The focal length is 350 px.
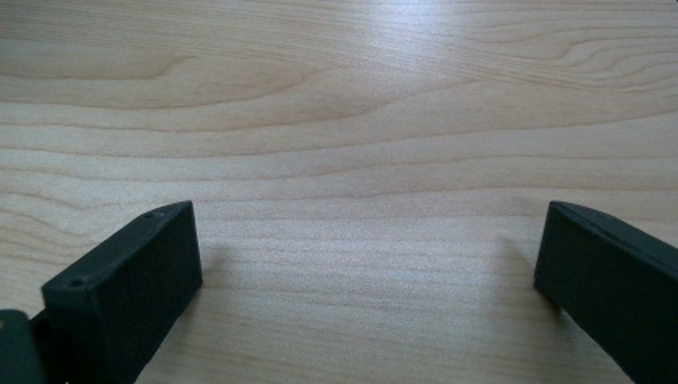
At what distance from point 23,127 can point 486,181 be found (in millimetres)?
157

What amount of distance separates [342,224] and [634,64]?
0.128 m

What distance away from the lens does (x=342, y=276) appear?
95 mm

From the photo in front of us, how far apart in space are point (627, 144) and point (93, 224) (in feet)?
0.561

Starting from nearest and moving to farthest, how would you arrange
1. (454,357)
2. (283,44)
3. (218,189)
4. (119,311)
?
(119,311)
(454,357)
(218,189)
(283,44)

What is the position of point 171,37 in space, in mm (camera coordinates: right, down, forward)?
(-67, -62, 139)

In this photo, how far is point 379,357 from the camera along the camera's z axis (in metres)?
0.086

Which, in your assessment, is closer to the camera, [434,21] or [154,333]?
[154,333]

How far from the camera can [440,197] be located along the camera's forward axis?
0.106 metres

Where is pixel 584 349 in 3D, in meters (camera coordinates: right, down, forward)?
(0.062, 0.040, 0.087)

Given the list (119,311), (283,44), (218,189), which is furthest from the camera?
(283,44)

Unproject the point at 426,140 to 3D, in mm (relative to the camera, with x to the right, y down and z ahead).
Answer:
(29, -17, 116)

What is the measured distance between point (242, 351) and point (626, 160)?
0.130 m

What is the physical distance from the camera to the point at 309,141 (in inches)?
4.55

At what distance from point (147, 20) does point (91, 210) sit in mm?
87

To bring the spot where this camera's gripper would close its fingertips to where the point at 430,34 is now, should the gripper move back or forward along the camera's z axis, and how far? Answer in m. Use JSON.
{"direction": "forward", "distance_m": 0.027}

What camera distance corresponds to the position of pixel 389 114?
120mm

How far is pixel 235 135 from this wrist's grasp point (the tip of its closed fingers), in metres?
0.050

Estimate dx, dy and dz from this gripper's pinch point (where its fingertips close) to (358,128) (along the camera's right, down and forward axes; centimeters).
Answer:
(-0.2, -2.8, 0.5)

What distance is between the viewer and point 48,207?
4.15 inches

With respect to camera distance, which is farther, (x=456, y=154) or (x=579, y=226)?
(x=456, y=154)

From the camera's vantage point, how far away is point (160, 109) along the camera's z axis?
12.2 centimetres

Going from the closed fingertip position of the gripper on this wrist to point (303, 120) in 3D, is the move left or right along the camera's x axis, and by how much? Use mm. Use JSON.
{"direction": "left", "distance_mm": 21}

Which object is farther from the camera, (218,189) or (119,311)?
(218,189)

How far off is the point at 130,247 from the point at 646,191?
0.461 feet

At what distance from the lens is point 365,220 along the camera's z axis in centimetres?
10.3

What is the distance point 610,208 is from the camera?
0.104m
